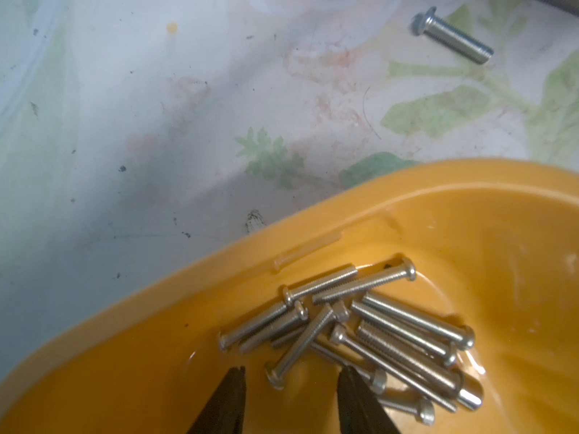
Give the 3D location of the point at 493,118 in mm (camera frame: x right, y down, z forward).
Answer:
(88, -40, 108)

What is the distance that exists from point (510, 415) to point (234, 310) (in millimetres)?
113

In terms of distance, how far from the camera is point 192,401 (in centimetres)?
10.0

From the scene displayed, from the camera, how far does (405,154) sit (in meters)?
0.110

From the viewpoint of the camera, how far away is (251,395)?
0.327 feet

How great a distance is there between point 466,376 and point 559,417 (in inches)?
1.07

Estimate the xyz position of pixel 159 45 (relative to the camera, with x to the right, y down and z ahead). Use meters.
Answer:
(-0.065, -0.080, 0.128)

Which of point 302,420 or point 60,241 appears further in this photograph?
point 60,241

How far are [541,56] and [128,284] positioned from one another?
0.683ft

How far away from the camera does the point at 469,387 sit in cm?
8.9

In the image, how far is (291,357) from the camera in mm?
96

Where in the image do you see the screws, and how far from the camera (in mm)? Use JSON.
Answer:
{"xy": [341, 333], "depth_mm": 95}

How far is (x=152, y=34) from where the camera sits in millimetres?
129

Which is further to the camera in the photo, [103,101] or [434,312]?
[103,101]

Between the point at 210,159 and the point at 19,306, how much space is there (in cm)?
11.8

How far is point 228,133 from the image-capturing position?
0.390 feet

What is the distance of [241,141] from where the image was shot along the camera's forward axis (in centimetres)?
11.8

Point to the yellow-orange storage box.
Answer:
(515, 262)
